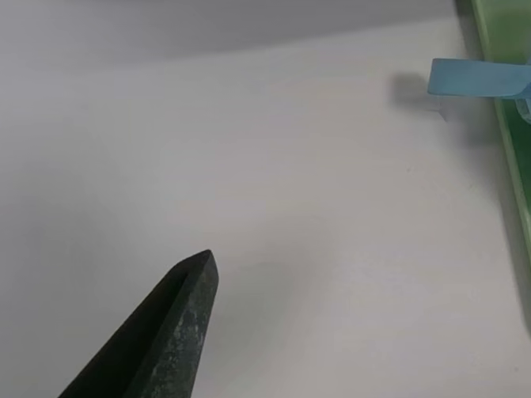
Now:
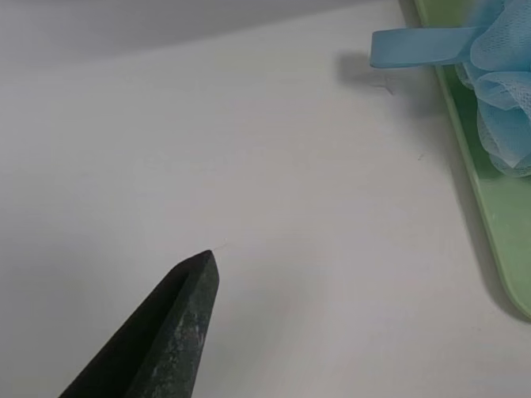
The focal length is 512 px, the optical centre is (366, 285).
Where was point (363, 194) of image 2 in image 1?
[409, 222]
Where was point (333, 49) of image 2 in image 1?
[391, 69]
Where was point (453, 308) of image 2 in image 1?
[491, 347]
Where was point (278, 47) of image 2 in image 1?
[332, 61]
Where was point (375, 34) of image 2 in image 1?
[435, 61]
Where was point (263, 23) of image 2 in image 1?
[318, 35]
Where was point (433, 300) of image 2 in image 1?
[472, 337]
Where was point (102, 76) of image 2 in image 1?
[152, 81]
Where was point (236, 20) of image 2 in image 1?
[290, 31]
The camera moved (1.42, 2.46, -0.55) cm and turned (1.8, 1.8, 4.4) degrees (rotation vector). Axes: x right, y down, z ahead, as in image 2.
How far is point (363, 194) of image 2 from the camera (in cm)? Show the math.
In image 1: (409, 222)
Lens distortion: small
With the camera's turn undone = (409, 222) rotated by (-1.8, -1.8, -4.4) degrees = (388, 236)
Parallax in y = 236 - 194 = 42 px
Pixels from centre = 236 - 285 = -49 px
Depth = (focal length * move down - pixels from centre * move ahead) / parallax = (512 * 2.46 - (-49) * (-0.55)) / 42 = (1259.52 - 26.95) / 42 = 1232.57 / 42 = 29.3 cm
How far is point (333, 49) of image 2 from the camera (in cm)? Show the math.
In image 1: (391, 69)
Lens distortion: small
With the camera's turn undone = (391, 69) rotated by (-1.8, -1.8, -4.4) degrees = (359, 87)
Parallax in y = 87 - 49 = 38 px
Pixels from centre = 87 - 285 = -198 px
Depth = (focal length * move down - pixels from centre * move ahead) / parallax = (512 * 2.46 - (-198) * (-0.55)) / 38 = (1259.52 - 108.9) / 38 = 1150.62 / 38 = 30.3 cm
